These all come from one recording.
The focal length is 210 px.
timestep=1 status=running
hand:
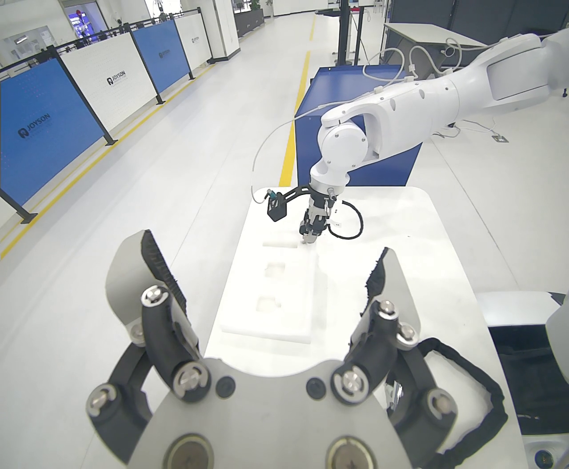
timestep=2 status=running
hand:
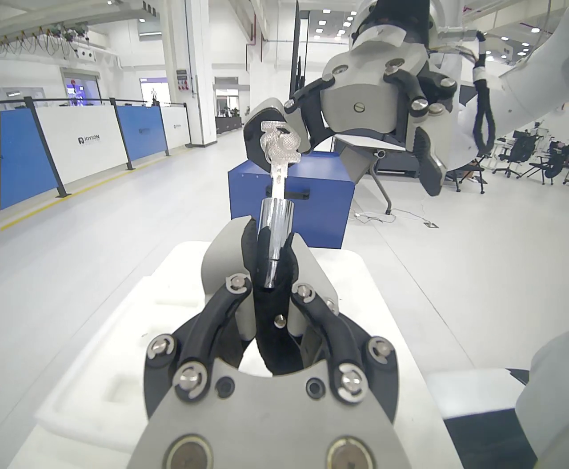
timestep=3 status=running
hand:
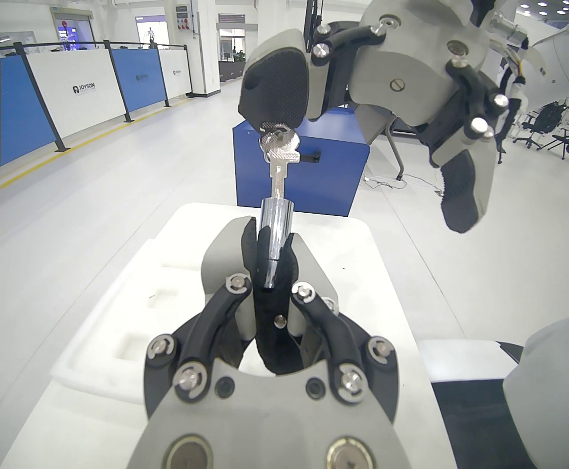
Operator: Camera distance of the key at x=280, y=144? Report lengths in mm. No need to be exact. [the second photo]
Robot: Around 146 mm.
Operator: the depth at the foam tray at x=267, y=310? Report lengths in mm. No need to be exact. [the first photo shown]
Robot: Roughly 477 mm.
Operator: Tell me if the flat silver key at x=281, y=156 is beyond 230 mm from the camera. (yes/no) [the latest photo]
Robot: no
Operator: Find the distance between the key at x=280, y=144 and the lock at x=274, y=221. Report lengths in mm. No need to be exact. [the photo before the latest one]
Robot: Around 61 mm, point to point.
